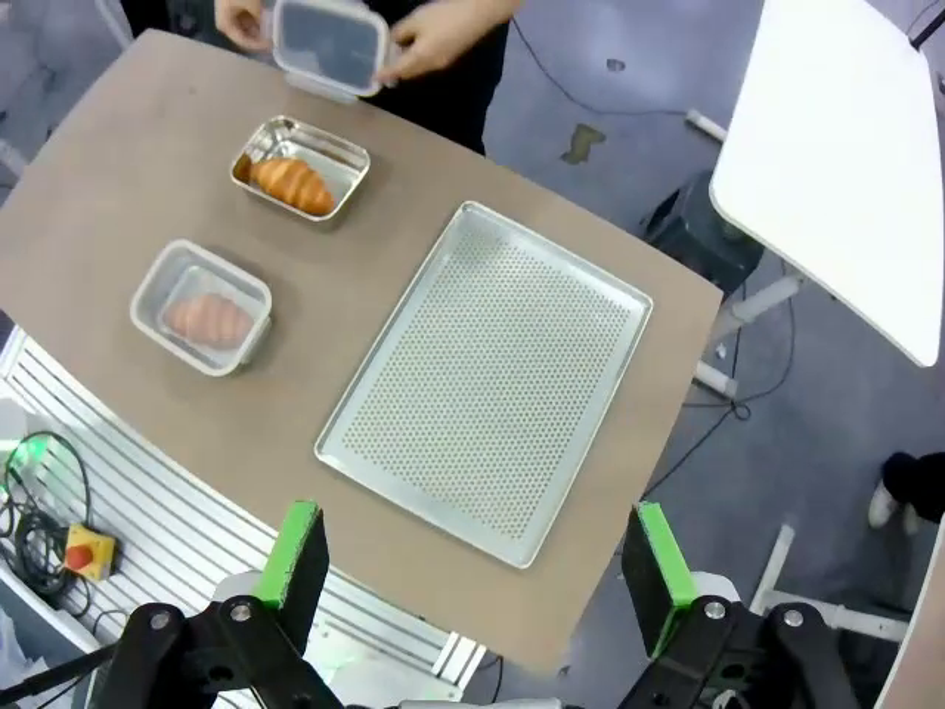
| the open box range from camera (centimetres) | 68.6 |
| breadth of the tray (centimetres) | 30.6 |
| estimated depth of the tray (centimetres) | 68.8 |
